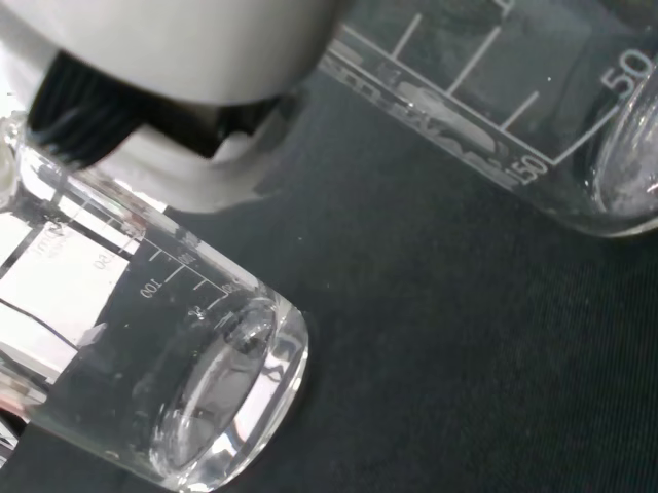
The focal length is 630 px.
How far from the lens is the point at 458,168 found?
0.603 ft

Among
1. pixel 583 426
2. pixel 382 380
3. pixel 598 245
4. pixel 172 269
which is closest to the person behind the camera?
pixel 583 426

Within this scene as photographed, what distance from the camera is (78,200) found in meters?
0.151

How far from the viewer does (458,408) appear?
122mm

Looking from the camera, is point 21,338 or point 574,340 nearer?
point 574,340

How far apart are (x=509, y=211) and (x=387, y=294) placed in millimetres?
39

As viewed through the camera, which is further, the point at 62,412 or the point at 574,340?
the point at 62,412

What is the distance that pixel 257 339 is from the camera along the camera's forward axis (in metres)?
0.177

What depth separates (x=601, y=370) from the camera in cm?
10.3

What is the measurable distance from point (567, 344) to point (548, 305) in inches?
0.44

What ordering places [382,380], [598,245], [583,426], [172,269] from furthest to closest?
1. [172,269]
2. [382,380]
3. [598,245]
4. [583,426]

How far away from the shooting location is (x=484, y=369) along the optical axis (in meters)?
0.124

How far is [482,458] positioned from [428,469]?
0.013 meters

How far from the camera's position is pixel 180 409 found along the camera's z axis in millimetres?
168

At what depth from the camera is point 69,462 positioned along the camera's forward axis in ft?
0.969

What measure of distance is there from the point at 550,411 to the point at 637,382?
0.015 m

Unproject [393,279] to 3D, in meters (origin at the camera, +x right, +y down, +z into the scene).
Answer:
(0.017, 0.009, 0.172)

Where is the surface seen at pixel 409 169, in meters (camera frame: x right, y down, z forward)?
(0.026, -0.026, 0.209)

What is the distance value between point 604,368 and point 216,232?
277mm

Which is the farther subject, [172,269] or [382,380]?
[172,269]

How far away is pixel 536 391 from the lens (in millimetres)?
111

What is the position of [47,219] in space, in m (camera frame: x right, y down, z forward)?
(-0.065, -0.006, 0.145)

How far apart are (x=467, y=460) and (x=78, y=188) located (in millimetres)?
107
